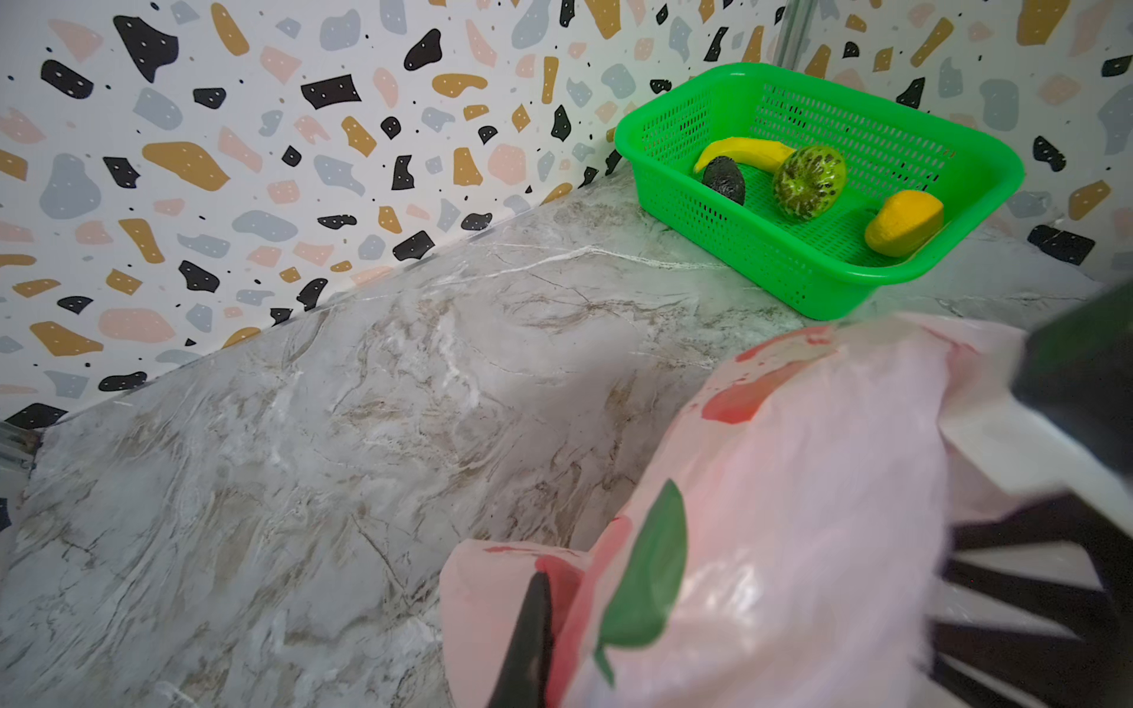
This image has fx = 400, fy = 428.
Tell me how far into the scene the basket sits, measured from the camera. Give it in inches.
The basket sits 14.1 in from the camera.
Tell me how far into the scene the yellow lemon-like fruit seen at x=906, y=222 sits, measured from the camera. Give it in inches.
The yellow lemon-like fruit seen at x=906, y=222 sits 16.6 in from the camera.
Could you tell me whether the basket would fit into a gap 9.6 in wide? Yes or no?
no
